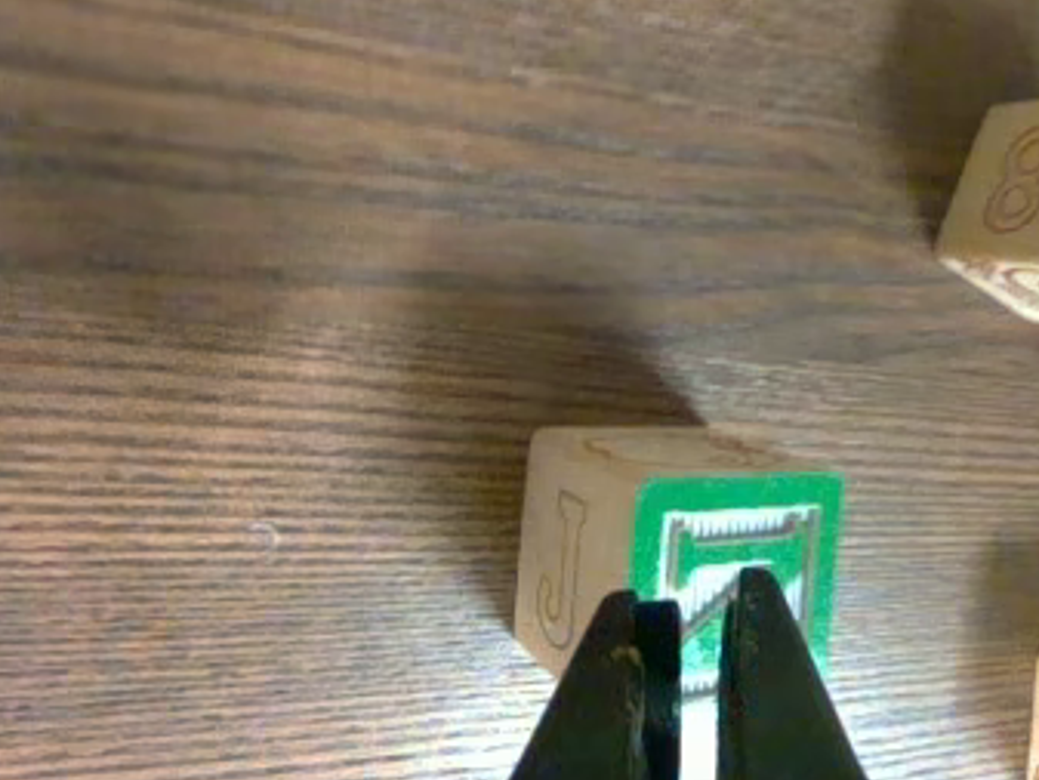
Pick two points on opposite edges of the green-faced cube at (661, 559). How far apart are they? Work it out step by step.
Real span ≈ 4.0 cm
Edge pixels: (523, 549), (833, 572)
Apparent span = √((833 - 523)² + (572 - 549)²) = 311 px
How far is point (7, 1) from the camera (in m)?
0.10
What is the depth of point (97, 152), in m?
0.11
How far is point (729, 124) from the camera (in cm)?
14.9
